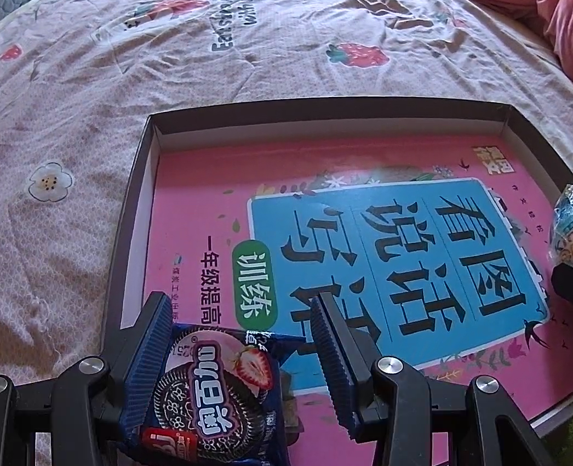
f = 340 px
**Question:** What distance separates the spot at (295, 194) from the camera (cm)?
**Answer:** 20.3 centimetres.

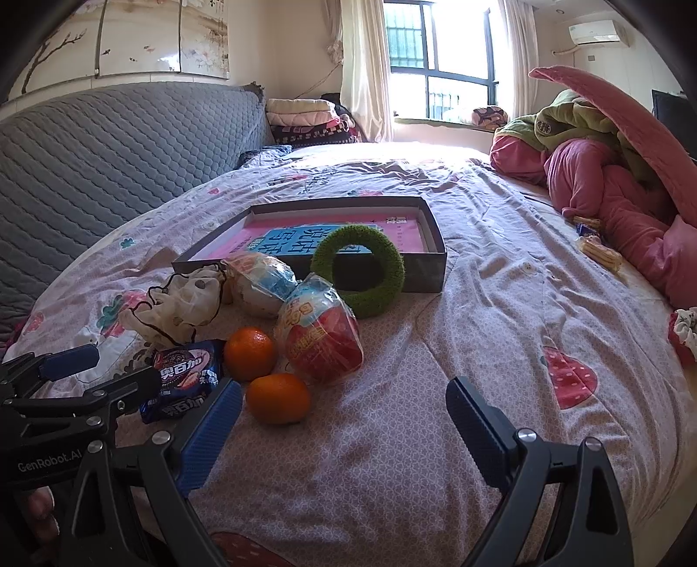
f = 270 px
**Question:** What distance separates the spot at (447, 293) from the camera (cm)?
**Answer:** 23.0 centimetres.

